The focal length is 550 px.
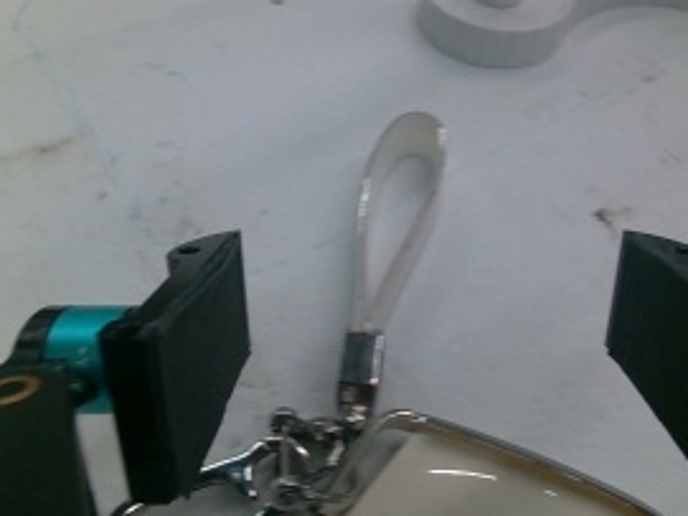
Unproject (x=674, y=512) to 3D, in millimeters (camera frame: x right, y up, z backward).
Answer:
(74, -57, -118)

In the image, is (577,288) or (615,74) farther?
(615,74)

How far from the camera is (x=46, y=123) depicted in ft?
0.614

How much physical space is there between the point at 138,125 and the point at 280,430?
0.382 feet

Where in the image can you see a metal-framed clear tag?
(478, 507)

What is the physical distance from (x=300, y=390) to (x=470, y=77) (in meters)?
0.132

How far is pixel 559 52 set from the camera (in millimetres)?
210

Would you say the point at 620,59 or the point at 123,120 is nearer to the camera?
the point at 123,120

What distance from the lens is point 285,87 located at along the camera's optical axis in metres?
0.198

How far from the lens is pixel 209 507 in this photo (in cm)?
12.1

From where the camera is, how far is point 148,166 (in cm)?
17.6

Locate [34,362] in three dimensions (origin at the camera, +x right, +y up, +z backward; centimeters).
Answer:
(-4.3, -1.5, -7.9)

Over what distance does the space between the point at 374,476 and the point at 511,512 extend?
0.095 feet

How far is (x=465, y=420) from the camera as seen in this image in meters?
0.130

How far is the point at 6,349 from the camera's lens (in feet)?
0.466

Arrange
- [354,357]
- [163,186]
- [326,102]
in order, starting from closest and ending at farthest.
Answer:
1. [354,357]
2. [163,186]
3. [326,102]

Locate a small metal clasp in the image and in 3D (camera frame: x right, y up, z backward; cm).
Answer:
(361,367), at (0.4, -2.5, -12.4)

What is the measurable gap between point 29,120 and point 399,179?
0.405 feet

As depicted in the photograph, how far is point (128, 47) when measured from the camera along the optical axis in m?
0.210
